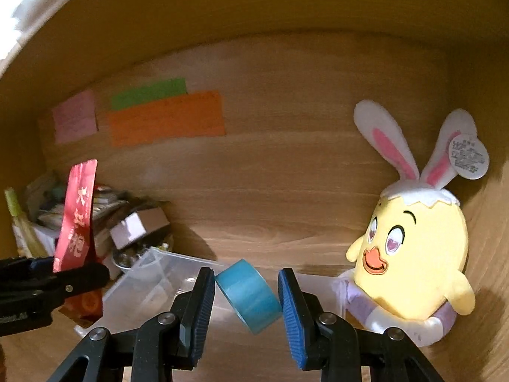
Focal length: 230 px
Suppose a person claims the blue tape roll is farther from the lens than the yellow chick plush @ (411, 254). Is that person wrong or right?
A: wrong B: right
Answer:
A
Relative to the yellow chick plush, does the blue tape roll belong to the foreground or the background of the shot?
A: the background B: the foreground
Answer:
B
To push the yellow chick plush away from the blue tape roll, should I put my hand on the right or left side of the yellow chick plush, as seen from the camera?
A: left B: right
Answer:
A
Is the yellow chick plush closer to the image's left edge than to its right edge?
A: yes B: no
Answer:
B
